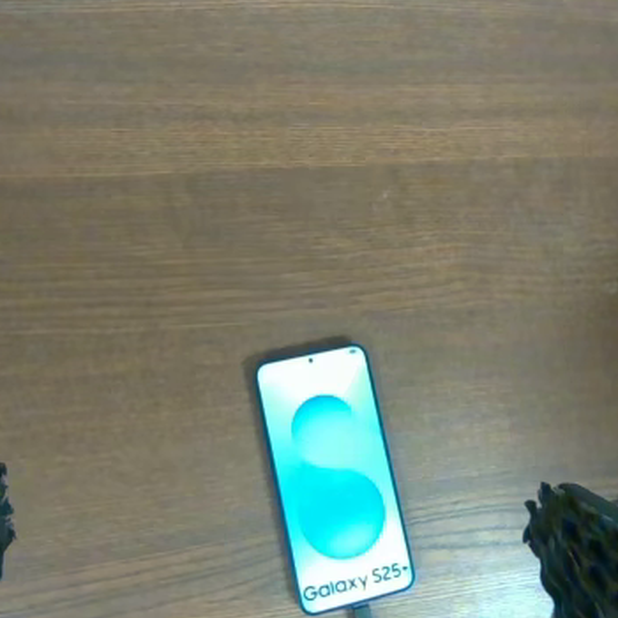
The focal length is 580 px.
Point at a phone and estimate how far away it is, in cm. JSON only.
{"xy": [345, 527], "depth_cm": 35.9}
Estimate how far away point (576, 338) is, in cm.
41.4
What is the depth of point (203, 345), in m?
0.372
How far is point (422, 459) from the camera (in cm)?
38.2
